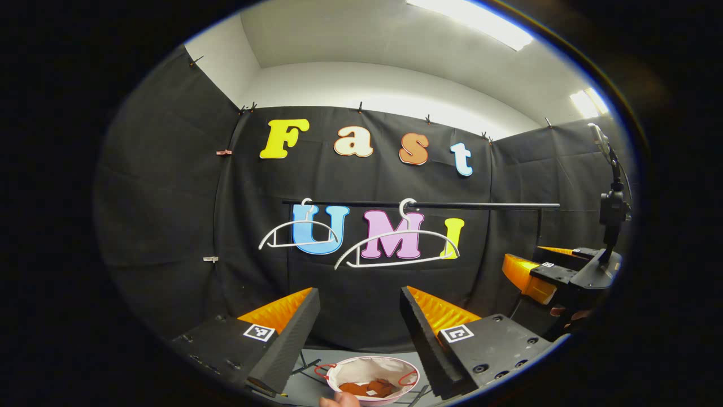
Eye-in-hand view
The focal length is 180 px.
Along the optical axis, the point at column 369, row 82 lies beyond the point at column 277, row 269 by 8.4 inches.
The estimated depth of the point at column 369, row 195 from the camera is 41.1 inches.
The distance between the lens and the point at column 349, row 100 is 43.1 inches.
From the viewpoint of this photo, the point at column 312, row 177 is 39.6 inches away.
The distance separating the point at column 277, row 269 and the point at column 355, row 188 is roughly 28.3 inches.
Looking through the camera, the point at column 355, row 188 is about 40.8 inches away.
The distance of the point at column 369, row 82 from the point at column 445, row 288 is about 72.6 inches.
